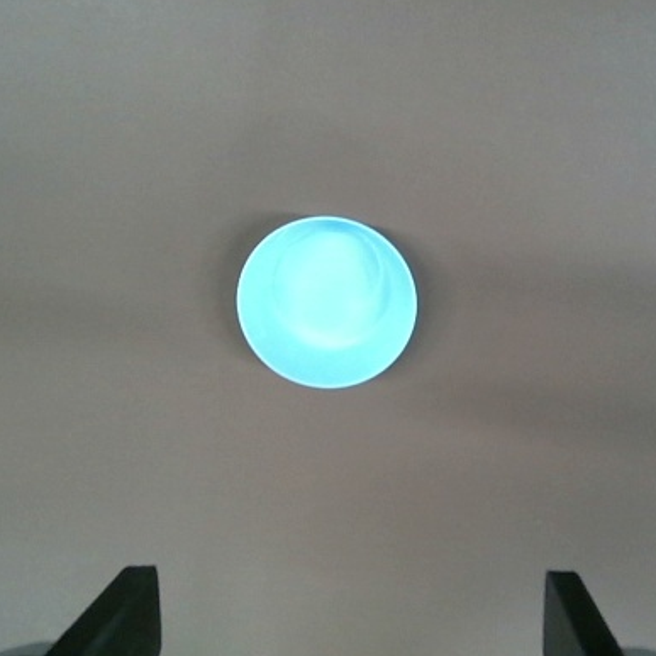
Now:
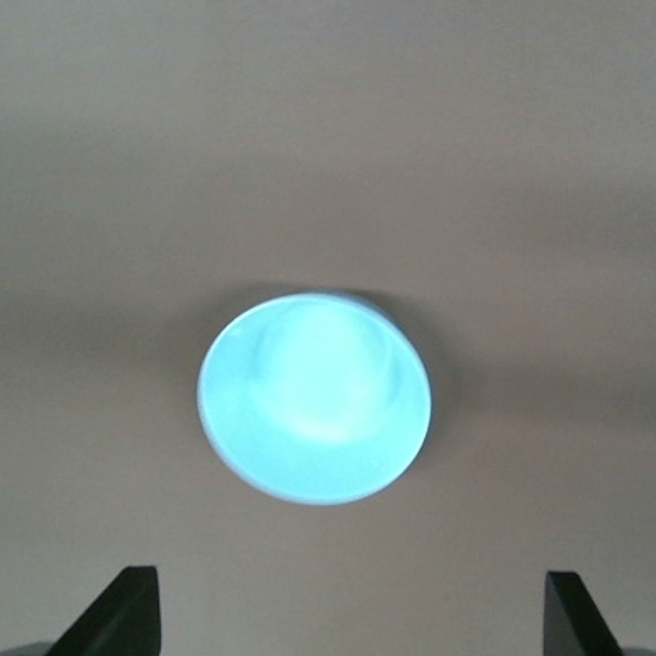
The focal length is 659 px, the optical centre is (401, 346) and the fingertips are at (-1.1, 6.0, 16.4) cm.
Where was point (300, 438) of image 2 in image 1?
[302, 341]
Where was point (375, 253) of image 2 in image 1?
[380, 194]
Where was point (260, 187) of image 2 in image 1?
[294, 136]
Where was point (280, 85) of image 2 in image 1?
[318, 59]
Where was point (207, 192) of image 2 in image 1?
[251, 138]
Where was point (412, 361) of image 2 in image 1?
[405, 276]
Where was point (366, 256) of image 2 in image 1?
[373, 197]
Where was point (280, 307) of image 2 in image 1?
[303, 230]
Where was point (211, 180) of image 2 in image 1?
[255, 129]
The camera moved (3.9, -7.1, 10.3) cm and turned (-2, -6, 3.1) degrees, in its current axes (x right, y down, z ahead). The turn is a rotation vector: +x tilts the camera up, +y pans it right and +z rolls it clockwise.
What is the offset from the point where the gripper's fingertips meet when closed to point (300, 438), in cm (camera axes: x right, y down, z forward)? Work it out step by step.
Same point in image 1: (302, 341)
Lens distortion: small
Without the rotation = (302, 341) rotated by (2, 6, -3.1) degrees = (371, 322)
Parallax in y = 322 - 438 = -116 px
Pixels from centre = 322 - 346 = -24 px
Depth = (focal length × move down - pixels from centre × move ahead) / parallax = (659 × (-7.1) - (-24) × 10.3) / (-116) = (-4678.9 - (-247.2)) / (-116) = -4431.7 / (-116) = 38.2 cm
Right of the camera = (x - centre x) × depth / focal length = (300 - 401) × 38.2 / 659 = -5.9 cm
Down from the camera = (y - centre y) × depth / focal length = (438 - 346) × 38.2 / 659 = 5.3 cm
Offset = (right, down, depth) - fingertips = (-5.9, 5.3, 38.2) - (-1.1, 6.0, 16.4) = (-4.8, -0.7, 21.8) cm
Between the fingers? no
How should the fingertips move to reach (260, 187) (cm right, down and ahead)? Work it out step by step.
Same point in image 1: (294, 136)
Lens distortion: small
Without the rotation = (294, 136) rotated by (2, 6, -3.1) degrees = (351, 117)
Parallax in x = 351 - 260 = 91 px
Pixels from centre = 351 - 401 = -50 px
Depth = (focal length × move right - pixels from centre × move ahead) / parallax = (659 × 3.9 - (-50) × 10.3) / 91 = (2570.1 - (-515)) / 91 = 3085.1 / 91 = 33.9 cm
Right of the camera = (x - centre x) × depth / focal length = (260 - 401) × 33.9 / 659 = -7.3 cm
Down from the camera = (y - centre y) × depth / focal length = (187 - 346) × 33.9 / 659 = -8.2 cm
Offset = (right, down, depth) - fingertips = (-7.3, -8.2, 33.9) - (-1.1, 6.0, 16.4) = (-6.2, -14.2, 17.5) cm
Between the fingers? no
